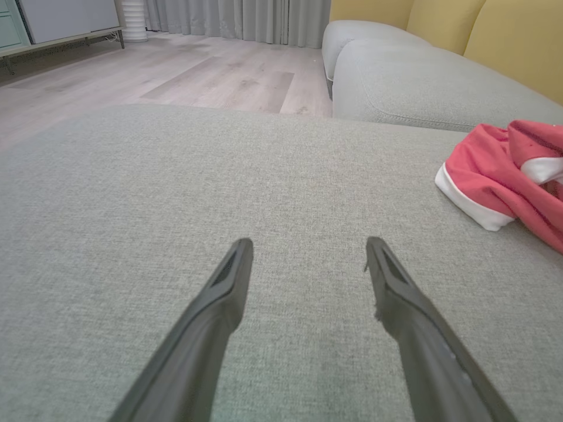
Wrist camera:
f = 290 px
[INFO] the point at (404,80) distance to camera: 658 mm
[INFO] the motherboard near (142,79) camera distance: Not in view
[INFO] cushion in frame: Yes
